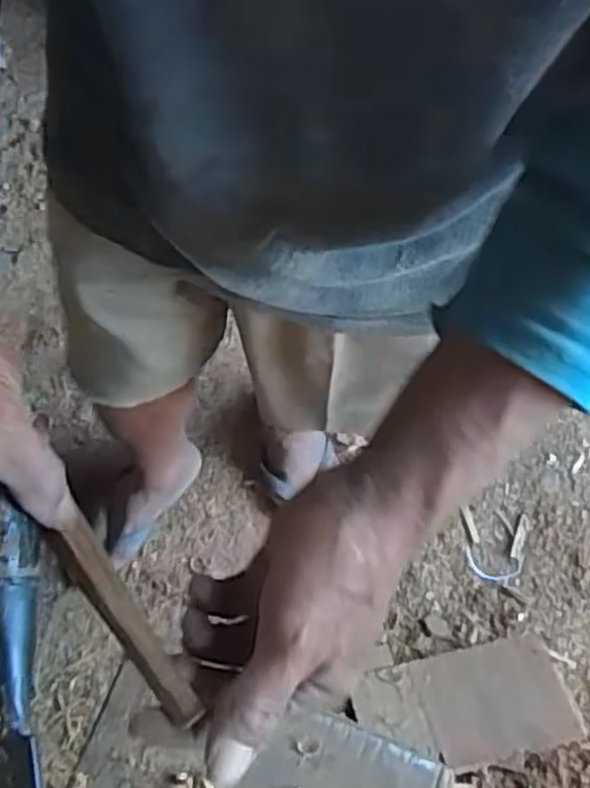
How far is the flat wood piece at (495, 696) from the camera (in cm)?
102.4
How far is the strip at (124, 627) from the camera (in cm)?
35.7
